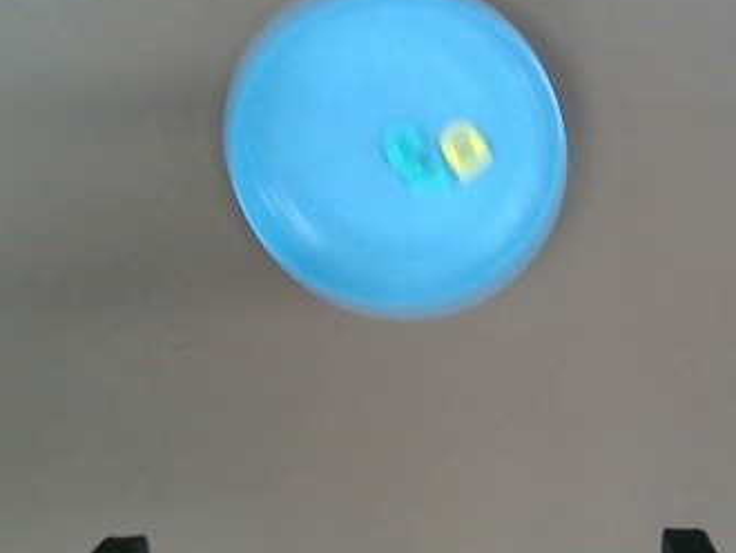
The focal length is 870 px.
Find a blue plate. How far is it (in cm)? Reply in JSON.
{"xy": [398, 154], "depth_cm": 52.1}
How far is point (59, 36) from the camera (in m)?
0.507
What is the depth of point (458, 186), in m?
0.527
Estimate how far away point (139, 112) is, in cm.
52.1
